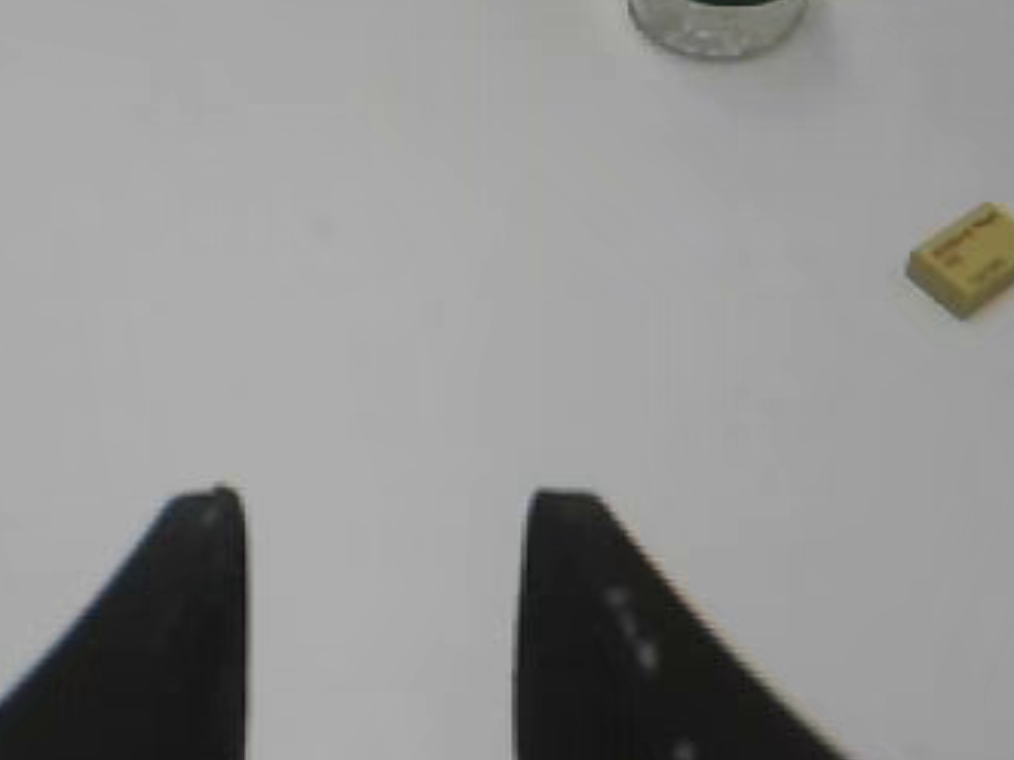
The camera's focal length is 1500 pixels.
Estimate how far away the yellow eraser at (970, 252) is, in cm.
41.3
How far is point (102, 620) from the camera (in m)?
0.095
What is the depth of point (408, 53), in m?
0.506
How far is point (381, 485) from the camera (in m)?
0.395
